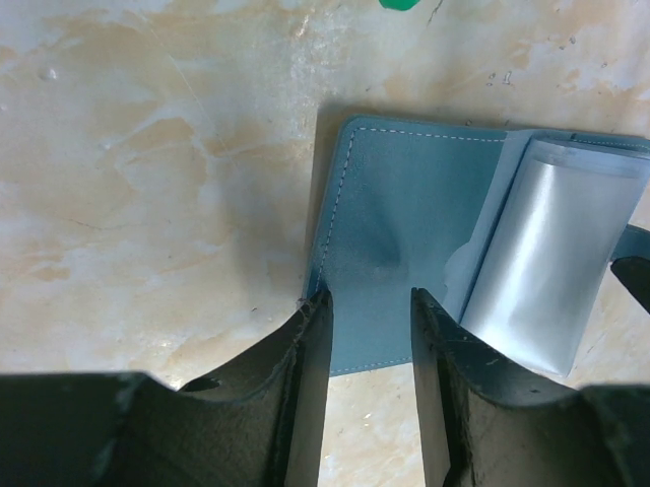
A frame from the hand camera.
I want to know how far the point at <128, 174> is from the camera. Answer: 0.111 m
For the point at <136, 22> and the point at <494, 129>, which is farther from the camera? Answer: the point at <494, 129>
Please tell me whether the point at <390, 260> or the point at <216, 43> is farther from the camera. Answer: the point at <390, 260>
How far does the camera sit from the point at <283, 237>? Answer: 0.137 m
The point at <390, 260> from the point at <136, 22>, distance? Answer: 0.101 m
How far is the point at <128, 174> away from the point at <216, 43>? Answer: 0.038 m
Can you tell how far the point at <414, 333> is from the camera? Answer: 0.131 m
